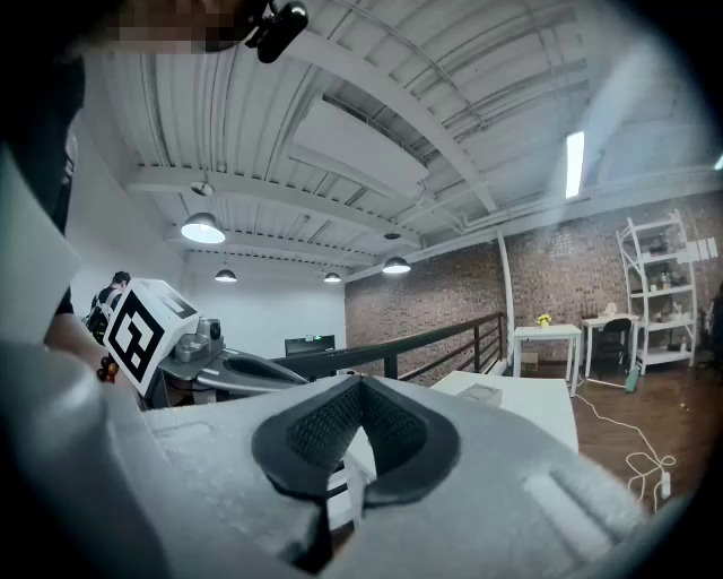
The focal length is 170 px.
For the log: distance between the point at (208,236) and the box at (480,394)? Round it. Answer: 2.5 metres.
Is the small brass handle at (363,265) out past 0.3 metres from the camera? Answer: No small brass handle in view.
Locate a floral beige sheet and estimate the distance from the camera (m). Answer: Not in the image.
